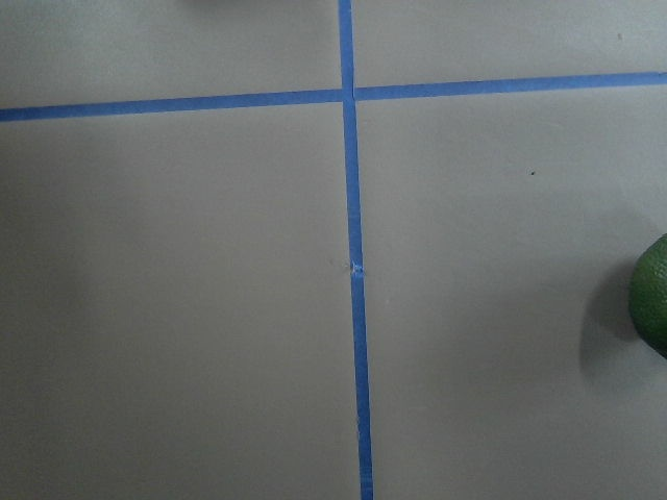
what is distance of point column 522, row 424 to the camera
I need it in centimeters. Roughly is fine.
37 centimeters from the camera.
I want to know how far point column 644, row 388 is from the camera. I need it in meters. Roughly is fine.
Somewhere near 0.37 meters.
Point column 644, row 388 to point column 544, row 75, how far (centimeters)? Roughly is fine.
Around 25 centimeters, point to point.
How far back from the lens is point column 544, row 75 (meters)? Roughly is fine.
It's roughly 0.36 meters from the lens.
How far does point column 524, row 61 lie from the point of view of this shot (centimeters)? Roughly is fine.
36 centimeters or so.
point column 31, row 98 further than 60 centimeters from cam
no
